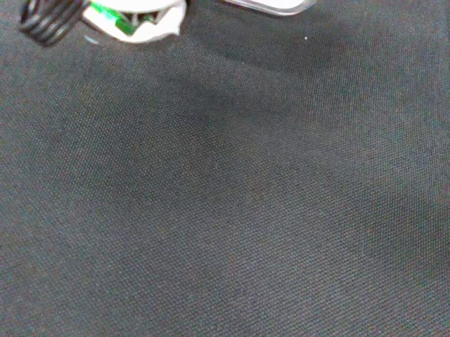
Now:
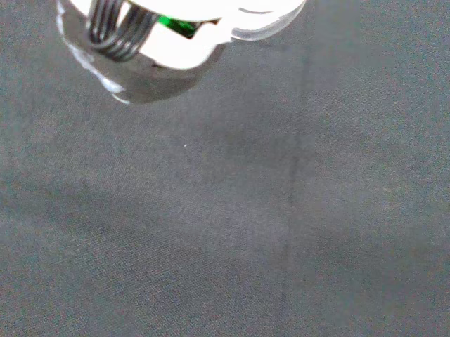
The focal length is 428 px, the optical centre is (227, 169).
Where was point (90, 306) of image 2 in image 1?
[211, 232]
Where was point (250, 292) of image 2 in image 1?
[419, 224]
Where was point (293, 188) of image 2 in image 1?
out of view
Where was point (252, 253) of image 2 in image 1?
[414, 174]
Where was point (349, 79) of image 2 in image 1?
out of view
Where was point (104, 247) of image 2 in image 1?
[221, 159]
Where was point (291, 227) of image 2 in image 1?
out of view
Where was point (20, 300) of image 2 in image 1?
[120, 222]
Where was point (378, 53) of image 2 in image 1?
out of view
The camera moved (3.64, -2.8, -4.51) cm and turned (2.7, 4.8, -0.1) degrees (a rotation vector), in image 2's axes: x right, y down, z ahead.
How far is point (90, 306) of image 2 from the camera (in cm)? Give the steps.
Same point in image 1: (211, 232)
Lens distortion: small
With the camera's turn undone = (211, 232) rotated by (-2.7, -4.8, 0.1) degrees = (174, 253)
Shift in x = 174 - 90 = 84 px
Pixels from centre = 174 - 227 = -53 px
Depth = (focal length * move right - pixels from centre * move ahead) / shift = (428 * 3.64 - (-53) * (-4.51)) / 84 = (1557.92 - 239.03) / 84 = 1318.89 / 84 = 15.7 cm
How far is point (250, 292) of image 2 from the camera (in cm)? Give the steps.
Same point in image 1: (419, 224)
Lens distortion: small
With the camera's turn undone = (419, 224) rotated by (-2.7, -4.8, 0.1) degrees = (378, 243)
Shift in x = 378 - 250 = 128 px
Pixels from centre = 378 - 227 = 151 px
Depth = (focal length * move right - pixels from centre * move ahead) / shift = (428 * 3.64 - 151 * (-4.51)) / 128 = (1557.92 - (-681.01)) / 128 = 2238.93 / 128 = 17.5 cm
